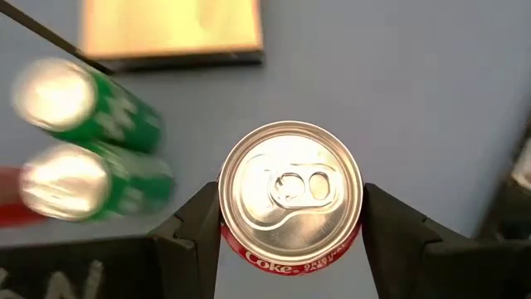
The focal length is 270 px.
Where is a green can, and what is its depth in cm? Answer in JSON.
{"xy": [93, 181], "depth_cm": 17.7}
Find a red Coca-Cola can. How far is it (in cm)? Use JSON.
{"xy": [290, 181], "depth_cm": 9.4}
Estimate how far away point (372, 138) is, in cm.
28.9
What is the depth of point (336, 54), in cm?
31.9
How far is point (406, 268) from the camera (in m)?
0.069
